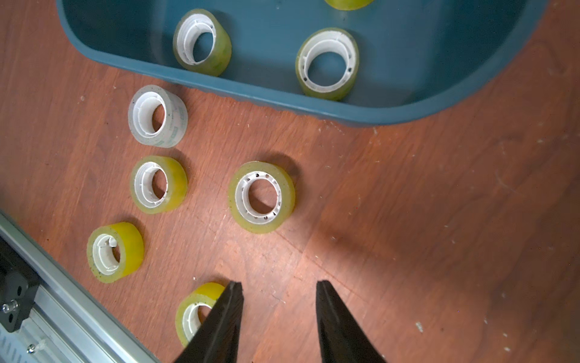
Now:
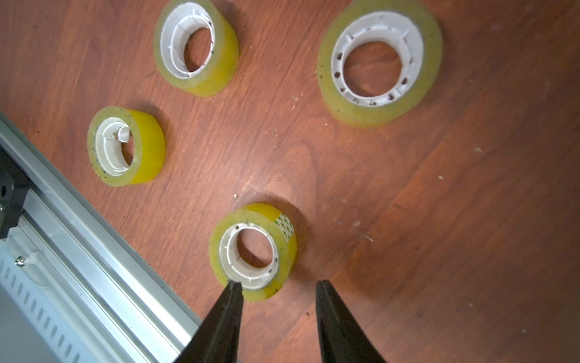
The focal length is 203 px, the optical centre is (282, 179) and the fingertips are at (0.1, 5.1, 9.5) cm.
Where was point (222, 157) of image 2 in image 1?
[183, 251]
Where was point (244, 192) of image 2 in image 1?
[200, 275]
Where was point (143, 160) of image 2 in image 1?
[127, 261]
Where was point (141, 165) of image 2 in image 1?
[126, 264]
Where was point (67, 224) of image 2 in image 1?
[70, 310]
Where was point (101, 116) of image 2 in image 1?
[96, 233]
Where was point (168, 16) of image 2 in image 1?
[138, 169]
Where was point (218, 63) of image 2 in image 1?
[172, 195]
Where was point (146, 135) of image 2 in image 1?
[128, 242]
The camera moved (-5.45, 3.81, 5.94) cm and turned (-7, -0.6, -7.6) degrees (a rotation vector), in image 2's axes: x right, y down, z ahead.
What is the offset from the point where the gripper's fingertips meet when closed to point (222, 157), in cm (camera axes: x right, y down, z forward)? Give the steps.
In image 1: (183, 251)
Lens distortion: small, but non-square pixels can throw off triangulation
Depth by eye ≈ 12.8 cm
Right of the camera = (x − centre x) × depth / focal length = (222 − 282) × 12.8 / 203 = -3.8 cm
Down from the camera = (y − centre y) × depth / focal length = (157 − 179) × 12.8 / 203 = -1.4 cm
From the fingertips = (right, down, depth) − fingertips = (-3.8, -1.4, 12.8) − (0.1, 5.1, 9.5) = (-3.9, -6.5, 3.3) cm
Would closing now pinch that exact spot? no
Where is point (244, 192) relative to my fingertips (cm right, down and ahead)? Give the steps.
In image 1: (200, 275)
Lens distortion: small
Without the rotation = (200, 275) rotated by (7, 0.6, 7.6) degrees = (196, 235)
Shift in x = 196 − 244 = -48 px
Pixels from centre = 196 − 282 = -86 px
Depth = (focal length × move right − pixels from centre × move ahead) / shift = (203 × (-5.45) − (-86) × 5.94) / (-48) = (-1106.35 − (-510.84)) / (-48) = -595.51 / (-48) = 12.4 cm
Right of the camera = (x − centre x) × depth / focal length = (244 − 282) × 12.4 / 203 = -2.3 cm
Down from the camera = (y − centre y) × depth / focal length = (192 − 179) × 12.4 / 203 = 0.8 cm
From the fingertips = (right, down, depth) − fingertips = (-2.3, 0.8, 12.4) − (0.1, 5.1, 9.5) = (-2.4, -4.3, 2.9) cm
Would closing now pinch that exact spot? no
